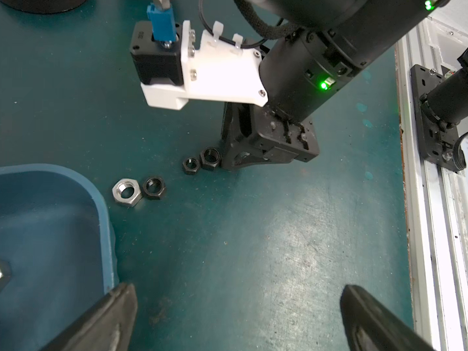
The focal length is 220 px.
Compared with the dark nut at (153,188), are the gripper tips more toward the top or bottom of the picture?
Bottom
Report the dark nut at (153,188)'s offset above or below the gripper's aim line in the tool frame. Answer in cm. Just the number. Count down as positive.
2.6
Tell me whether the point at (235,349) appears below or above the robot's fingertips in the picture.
Below
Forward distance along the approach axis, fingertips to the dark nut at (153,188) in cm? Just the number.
13.2
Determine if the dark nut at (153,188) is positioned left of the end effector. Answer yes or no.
Yes
